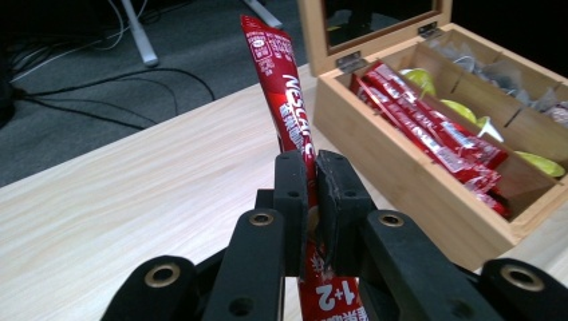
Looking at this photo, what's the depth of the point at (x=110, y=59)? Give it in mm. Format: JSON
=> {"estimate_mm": 1578}
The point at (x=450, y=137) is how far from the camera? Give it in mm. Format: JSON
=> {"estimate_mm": 267}
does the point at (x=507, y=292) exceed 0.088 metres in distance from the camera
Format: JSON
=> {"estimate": false}
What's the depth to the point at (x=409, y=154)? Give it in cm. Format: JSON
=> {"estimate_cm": 25.0}
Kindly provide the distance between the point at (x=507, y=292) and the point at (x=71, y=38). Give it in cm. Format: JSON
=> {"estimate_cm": 208.1}
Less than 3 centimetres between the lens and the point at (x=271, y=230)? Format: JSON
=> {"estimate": false}
